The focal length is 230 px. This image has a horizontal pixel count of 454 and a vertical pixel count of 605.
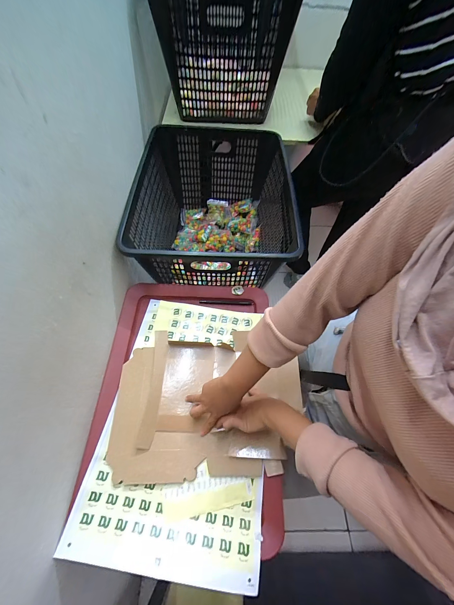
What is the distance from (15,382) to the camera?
0.28 metres

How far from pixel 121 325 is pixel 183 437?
0.30 meters

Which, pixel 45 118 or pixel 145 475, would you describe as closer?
pixel 45 118

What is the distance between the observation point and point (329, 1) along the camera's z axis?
36.10 inches

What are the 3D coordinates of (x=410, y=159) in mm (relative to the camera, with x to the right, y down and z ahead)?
(470, -368, 597)

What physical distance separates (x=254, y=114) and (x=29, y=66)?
28.44 inches

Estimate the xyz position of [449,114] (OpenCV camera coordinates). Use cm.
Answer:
(49.7, -42.0, 52.0)

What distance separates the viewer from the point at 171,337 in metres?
0.56

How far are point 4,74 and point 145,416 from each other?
541mm

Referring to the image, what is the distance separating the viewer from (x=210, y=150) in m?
0.86

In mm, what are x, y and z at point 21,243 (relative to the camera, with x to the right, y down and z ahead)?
(-252, -73, 286)

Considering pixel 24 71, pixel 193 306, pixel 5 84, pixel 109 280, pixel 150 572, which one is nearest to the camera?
pixel 5 84

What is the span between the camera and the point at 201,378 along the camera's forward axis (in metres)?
0.52

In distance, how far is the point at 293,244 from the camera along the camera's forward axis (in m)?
1.01

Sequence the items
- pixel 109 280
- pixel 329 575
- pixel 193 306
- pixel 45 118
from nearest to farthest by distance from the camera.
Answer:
pixel 45 118 < pixel 109 280 < pixel 193 306 < pixel 329 575

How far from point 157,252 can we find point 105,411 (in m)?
0.35

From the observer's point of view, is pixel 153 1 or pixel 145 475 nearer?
pixel 145 475

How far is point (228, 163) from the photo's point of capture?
2.938ft

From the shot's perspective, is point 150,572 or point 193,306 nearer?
point 150,572

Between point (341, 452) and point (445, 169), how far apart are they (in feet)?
1.03

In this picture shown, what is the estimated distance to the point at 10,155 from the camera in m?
0.27

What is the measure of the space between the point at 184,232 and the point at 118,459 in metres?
0.77

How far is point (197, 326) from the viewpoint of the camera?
1.895ft
